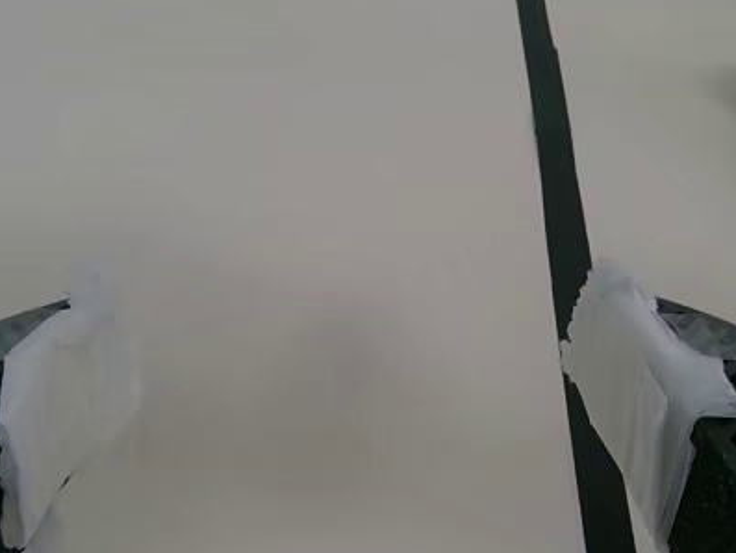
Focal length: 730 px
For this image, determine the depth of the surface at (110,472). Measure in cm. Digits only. 27.0
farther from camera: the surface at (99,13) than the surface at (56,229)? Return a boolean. true
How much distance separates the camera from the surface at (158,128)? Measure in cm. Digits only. 37.2
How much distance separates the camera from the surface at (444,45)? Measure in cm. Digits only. 42.6
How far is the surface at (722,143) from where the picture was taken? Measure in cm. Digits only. 39.7
